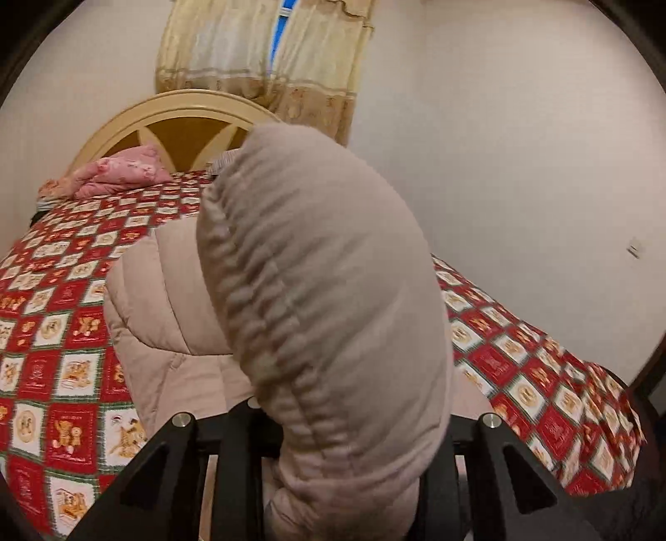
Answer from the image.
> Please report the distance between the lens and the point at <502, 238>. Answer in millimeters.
Its depth is about 1218 millimeters.
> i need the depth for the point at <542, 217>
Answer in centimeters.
Close to 97.2 centimeters.
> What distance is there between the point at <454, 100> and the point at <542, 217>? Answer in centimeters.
They're about 96.8 centimeters apart.
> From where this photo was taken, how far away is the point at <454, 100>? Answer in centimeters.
It's 124.6 centimeters away.
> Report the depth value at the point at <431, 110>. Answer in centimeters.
Maybe 143.0 centimeters.
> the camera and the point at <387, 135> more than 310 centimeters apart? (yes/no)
no
